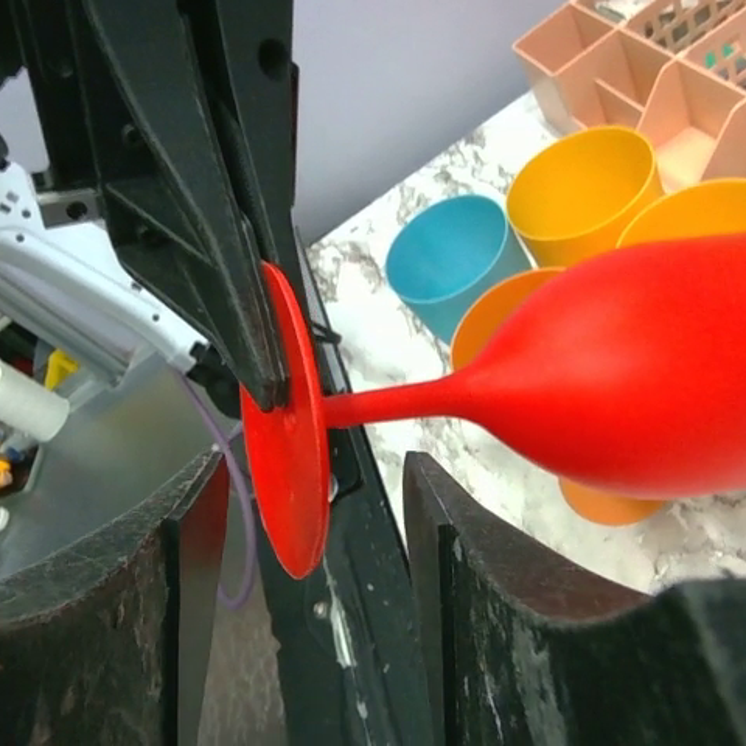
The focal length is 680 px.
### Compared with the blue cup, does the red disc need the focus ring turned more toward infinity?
no

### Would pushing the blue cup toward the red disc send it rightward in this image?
no

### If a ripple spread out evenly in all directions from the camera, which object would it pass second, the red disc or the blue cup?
the blue cup

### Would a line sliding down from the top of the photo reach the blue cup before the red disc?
yes

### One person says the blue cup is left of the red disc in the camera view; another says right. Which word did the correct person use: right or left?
right

